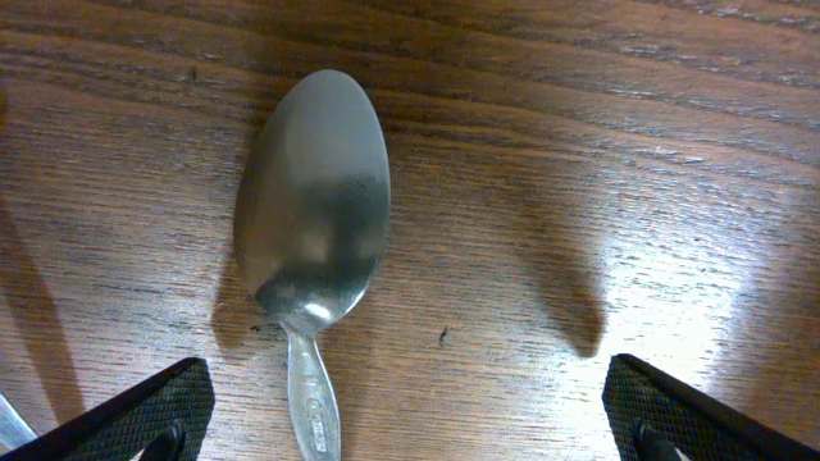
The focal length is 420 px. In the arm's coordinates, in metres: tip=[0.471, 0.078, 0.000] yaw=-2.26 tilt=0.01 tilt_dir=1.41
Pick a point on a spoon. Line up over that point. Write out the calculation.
Spoon: pixel (311, 218)
Spot straight below the gripper: (407, 358)
Offset right in the picture ≈ -0.017 m
Offset up in the picture ≈ 0.041 m
Picture right, in the arm's axes = (cos(yaw), sin(yaw)) = (cos(-2.26), sin(-2.26)) = (-0.636, -0.772)
Picture up, in the arm's axes = (-sin(yaw), cos(yaw)) = (0.772, -0.636)
Move = offset right × picture right + offset up × picture up = -0.017 × (-0.636, -0.772) + 0.041 × (0.772, -0.636) = (0.042, -0.013) m
Target = tip + move = (0.471, 0.078) + (0.042, -0.013) = (0.513, 0.065) m
Length of the move = √(0.042² + (-0.013)²) = 0.044 m
Lined up before the move (within 0.02 m)? 0.044 ≥ 0.02, so no
